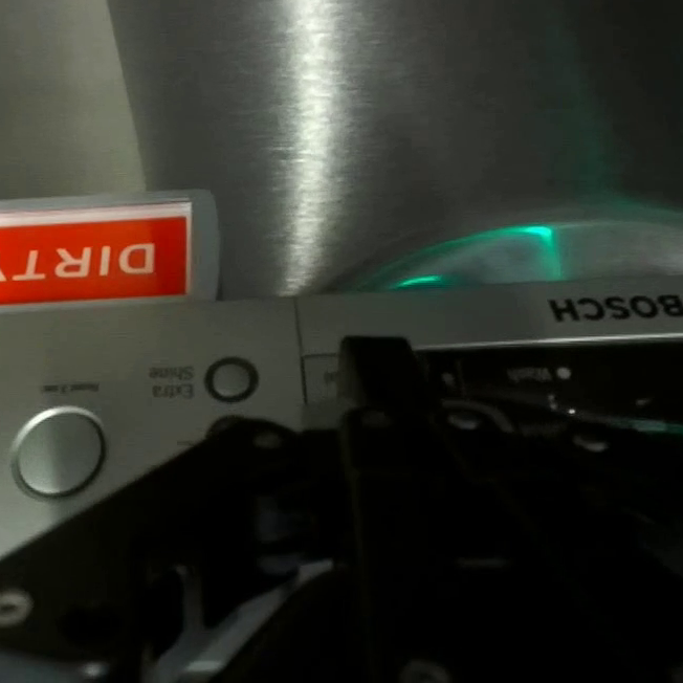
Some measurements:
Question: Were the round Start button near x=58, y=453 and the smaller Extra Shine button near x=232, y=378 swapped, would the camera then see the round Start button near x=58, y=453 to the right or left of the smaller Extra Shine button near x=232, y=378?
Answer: right

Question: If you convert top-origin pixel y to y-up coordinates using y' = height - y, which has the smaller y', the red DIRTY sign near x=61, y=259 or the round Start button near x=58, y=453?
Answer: the round Start button

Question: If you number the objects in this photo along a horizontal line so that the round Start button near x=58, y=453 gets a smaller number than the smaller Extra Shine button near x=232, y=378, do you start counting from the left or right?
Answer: left

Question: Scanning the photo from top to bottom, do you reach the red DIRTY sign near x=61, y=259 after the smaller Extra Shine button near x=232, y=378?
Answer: no

